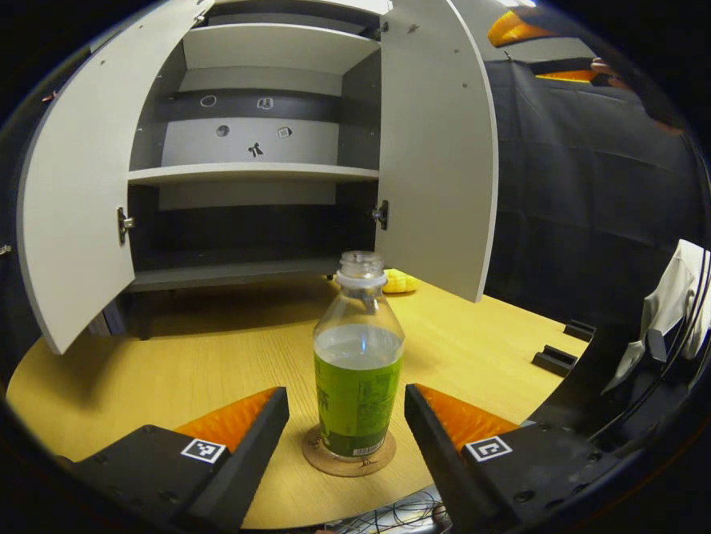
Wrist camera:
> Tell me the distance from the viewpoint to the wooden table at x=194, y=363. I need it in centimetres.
32 cm
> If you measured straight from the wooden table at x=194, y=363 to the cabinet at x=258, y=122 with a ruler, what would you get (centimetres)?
67 cm
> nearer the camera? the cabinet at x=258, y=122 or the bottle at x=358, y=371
The bottle
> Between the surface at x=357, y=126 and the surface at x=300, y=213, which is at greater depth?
The surface at x=300, y=213
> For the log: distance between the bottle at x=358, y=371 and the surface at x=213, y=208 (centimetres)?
59 cm
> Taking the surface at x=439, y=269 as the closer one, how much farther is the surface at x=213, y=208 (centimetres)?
19 cm
